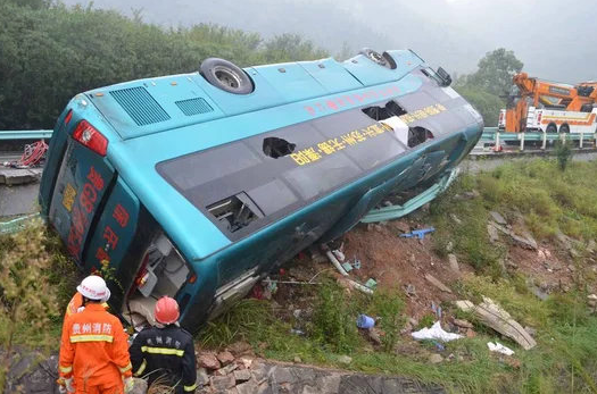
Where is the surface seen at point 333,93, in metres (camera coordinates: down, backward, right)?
(-1.18, -5.68, 0.40)

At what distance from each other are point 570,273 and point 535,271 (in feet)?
2.37

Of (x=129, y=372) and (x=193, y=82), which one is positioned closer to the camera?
(x=129, y=372)

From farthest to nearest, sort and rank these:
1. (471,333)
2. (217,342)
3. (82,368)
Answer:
(471,333) → (217,342) → (82,368)

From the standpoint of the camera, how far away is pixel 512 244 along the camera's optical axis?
8.63 meters

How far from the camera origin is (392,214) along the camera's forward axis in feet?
23.4

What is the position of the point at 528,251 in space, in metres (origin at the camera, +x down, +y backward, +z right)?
(0.94, -8.56, 3.94)

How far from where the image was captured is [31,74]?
12713mm

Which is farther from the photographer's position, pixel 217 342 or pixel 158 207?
pixel 217 342

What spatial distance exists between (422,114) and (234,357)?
158 inches

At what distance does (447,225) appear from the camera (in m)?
8.16

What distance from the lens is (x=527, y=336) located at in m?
5.64

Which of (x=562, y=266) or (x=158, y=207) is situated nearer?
(x=158, y=207)

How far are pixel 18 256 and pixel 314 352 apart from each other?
123 inches

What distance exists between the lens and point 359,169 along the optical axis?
480 centimetres

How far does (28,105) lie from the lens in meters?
13.1

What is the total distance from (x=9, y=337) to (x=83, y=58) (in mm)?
13648

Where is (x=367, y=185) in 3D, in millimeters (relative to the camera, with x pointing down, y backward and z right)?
(-111, -4858, 677)

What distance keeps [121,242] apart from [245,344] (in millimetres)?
1361

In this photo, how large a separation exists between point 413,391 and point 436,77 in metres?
5.31

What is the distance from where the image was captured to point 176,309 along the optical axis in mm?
2892

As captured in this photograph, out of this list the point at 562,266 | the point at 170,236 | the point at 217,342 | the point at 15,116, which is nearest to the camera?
the point at 170,236

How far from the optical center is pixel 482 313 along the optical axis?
5.96 meters
